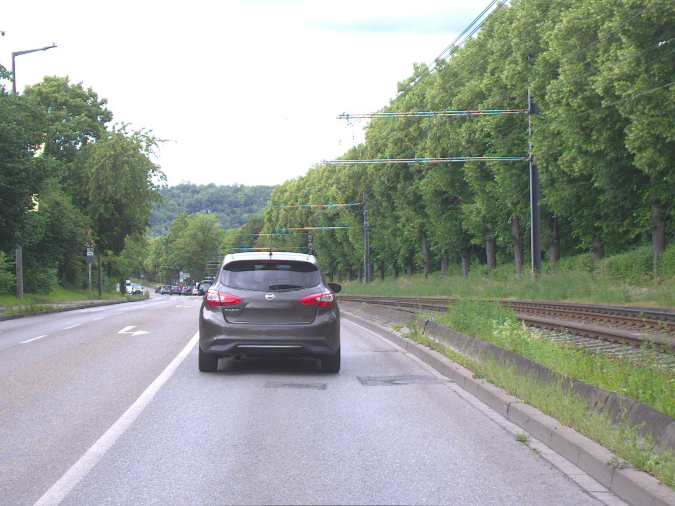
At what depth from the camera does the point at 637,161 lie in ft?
161

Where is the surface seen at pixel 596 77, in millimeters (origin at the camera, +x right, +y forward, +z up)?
(8650, 48383, 5827)

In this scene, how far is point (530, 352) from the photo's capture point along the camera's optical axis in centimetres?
1651

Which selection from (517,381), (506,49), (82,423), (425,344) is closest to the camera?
(82,423)

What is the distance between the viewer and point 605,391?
12191 millimetres

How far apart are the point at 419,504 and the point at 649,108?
1419 inches

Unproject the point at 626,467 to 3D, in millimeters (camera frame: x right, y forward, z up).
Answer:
(1816, 9108, -1338)

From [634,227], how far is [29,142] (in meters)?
23.6

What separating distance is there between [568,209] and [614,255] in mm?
2664

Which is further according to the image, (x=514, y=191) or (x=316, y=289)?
(x=514, y=191)

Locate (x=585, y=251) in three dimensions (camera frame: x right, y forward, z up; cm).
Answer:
(1157, 6756, 6)

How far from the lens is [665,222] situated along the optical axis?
49.9 m

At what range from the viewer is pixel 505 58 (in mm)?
66478

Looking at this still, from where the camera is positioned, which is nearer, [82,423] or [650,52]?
[82,423]

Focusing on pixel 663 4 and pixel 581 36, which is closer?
pixel 663 4

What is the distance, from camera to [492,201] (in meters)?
74.3

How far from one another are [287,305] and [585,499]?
8.48 m

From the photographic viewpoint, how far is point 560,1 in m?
56.4

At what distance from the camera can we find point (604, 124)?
4845 centimetres

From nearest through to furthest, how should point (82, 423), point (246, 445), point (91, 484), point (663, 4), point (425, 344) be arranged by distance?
1. point (91, 484)
2. point (246, 445)
3. point (82, 423)
4. point (425, 344)
5. point (663, 4)

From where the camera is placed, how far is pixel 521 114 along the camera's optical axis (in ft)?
214

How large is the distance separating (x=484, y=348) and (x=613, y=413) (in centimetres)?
777

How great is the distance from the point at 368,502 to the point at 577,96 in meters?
43.0
